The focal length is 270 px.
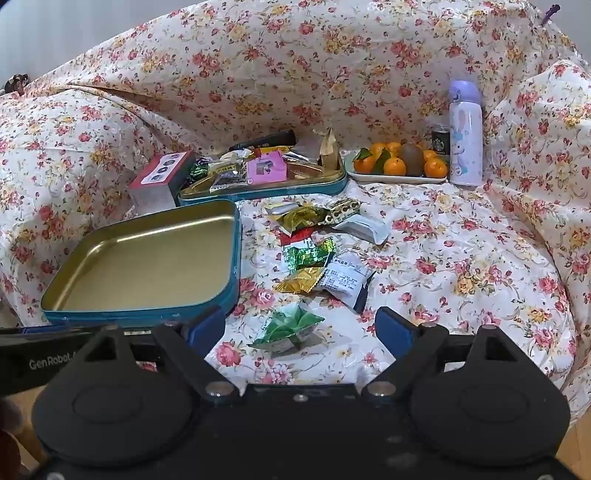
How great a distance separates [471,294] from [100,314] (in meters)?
0.412

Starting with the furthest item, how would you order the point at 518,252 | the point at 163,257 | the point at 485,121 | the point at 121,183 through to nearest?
the point at 121,183
the point at 485,121
the point at 163,257
the point at 518,252

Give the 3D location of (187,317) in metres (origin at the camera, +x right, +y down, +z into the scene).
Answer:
(-0.117, 0.077, 0.255)

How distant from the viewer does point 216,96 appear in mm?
488

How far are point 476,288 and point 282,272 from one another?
227mm

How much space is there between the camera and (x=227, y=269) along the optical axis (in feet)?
1.097

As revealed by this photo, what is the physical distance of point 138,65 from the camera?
422 mm

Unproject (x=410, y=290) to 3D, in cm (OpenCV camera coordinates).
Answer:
(11.3, 5.0, 27.3)

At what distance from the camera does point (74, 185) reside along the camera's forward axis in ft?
1.152

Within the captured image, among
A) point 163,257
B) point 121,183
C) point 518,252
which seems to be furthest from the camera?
point 121,183

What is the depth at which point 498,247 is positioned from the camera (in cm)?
30.1

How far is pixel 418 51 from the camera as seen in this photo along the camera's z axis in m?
0.382

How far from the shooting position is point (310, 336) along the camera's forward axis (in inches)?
9.81

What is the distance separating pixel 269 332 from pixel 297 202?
0.232m

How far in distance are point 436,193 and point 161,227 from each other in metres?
0.452

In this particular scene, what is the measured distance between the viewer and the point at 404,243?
333 millimetres

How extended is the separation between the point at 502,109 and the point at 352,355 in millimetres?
503

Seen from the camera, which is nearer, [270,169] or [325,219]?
[325,219]

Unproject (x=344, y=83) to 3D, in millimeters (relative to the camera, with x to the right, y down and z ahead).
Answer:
(79, -303, 462)

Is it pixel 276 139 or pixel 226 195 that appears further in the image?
pixel 276 139

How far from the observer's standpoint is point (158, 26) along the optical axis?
1.275 ft

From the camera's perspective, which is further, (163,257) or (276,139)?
(276,139)

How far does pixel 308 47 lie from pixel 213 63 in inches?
7.32
